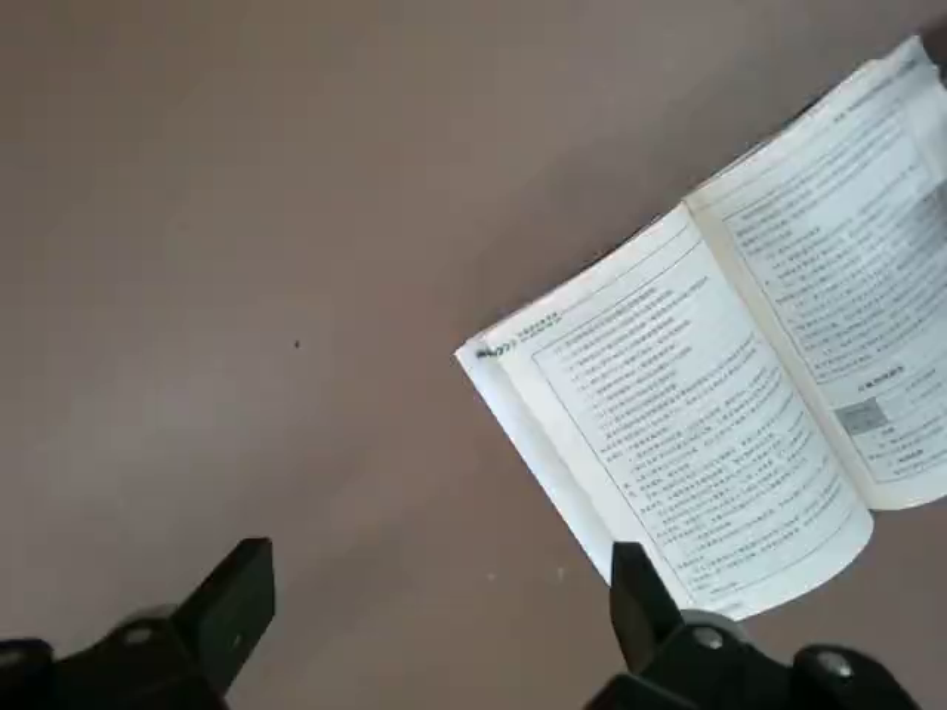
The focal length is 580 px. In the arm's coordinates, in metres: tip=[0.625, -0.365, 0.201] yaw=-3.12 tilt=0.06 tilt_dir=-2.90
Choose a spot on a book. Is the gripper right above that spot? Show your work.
Book: pixel (715, 400)
Spot straight below the gripper: (450, 406)
Offset right in the picture ≈ 0.151 m
Offset up in the picture ≈ 0.008 m
Picture right, in the arm's axes = (cos(yaw), sin(yaw)) = (cos(-3.12), sin(-3.12)) = (-1.000, -0.022)
Picture up, in the arm's axes = (-sin(yaw), cos(yaw)) = (0.022, -1.000)
Move = offset right × picture right + offset up × picture up = 0.151 × (-1.000, -0.022) + 0.008 × (0.022, -1.000) = (-0.151, -0.011) m
Target = tip + move = (0.625, -0.365) + (-0.151, -0.011) = (0.474, -0.376) m
Distance to move = √((-0.151)² + (-0.011)²) = 0.151 m
Lined up (within 0.02 m)? 0.151 ≥ 0.02, so no
